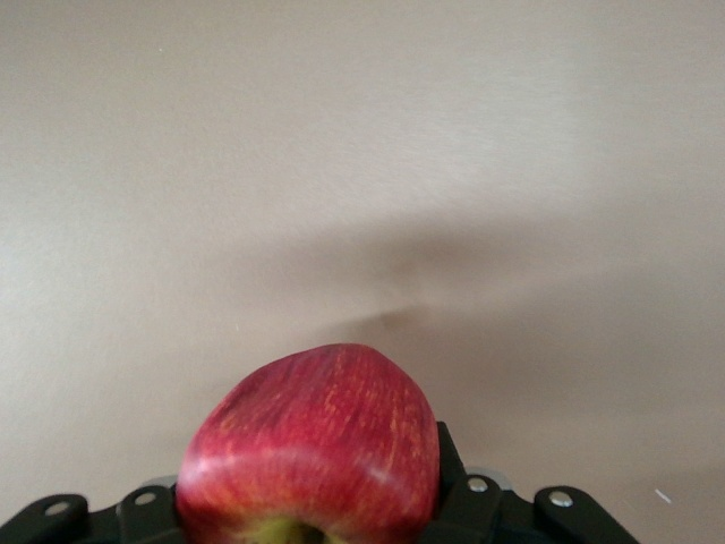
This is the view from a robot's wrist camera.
Q: What's the range from the camera to the point at (645,354)?
A: The depth is 0.204 m.
Q: Say the depth of the apple at pixel (308,442).
A: It's about 0.092 m away.
Q: The apple at pixel (308,442) and the point at (642,192): distance?
A: Roughly 0.183 m.
Q: How far is the point at (363,238) from me, looking through this camera?
A: Looks like 0.213 m.
Q: What is the distance between the camera and the point at (642,75)?
A: Depth: 0.185 m.
